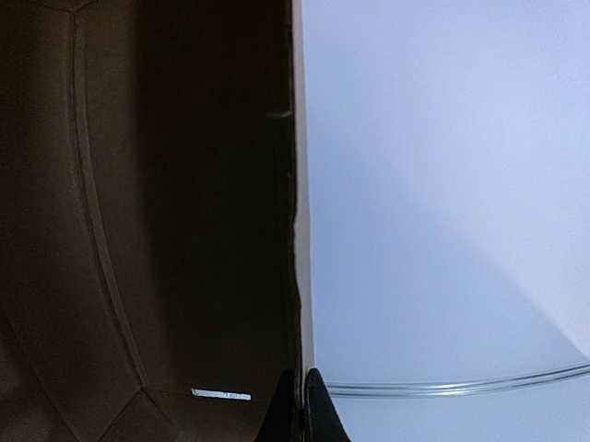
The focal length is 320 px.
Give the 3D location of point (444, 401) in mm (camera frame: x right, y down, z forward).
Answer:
(395, 487, 677)

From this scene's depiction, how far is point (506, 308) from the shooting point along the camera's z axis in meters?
0.622

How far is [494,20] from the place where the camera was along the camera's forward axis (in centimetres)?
45.3

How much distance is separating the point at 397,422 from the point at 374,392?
11.0 cm

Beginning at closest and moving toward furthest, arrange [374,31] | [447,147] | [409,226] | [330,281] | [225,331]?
[225,331] → [374,31] → [447,147] → [409,226] → [330,281]

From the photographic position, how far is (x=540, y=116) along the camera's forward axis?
0.490 metres

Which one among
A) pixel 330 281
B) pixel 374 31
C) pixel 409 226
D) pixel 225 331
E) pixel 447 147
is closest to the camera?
pixel 225 331

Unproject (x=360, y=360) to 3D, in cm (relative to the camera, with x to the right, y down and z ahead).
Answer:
(16.3, 35.7, 73.0)

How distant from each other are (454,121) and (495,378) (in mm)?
704

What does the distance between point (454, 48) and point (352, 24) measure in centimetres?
20.4

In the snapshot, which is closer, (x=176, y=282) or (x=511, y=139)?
(x=176, y=282)

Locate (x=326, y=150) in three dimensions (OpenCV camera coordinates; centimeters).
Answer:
(5.8, -13.3, 59.5)

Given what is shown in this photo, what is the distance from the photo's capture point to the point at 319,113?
1.891ft

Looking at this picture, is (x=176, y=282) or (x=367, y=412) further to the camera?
(x=367, y=412)

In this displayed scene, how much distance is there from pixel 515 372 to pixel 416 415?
1.073 feet

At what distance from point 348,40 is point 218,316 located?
1.856ft

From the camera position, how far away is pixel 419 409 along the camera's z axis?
0.670 m

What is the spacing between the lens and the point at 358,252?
0.647 meters

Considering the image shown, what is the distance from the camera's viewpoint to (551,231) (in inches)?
21.67

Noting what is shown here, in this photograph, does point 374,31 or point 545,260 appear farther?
point 545,260

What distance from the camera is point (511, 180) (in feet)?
1.782

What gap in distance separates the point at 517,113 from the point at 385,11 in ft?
1.086

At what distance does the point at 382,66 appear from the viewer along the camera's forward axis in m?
0.529
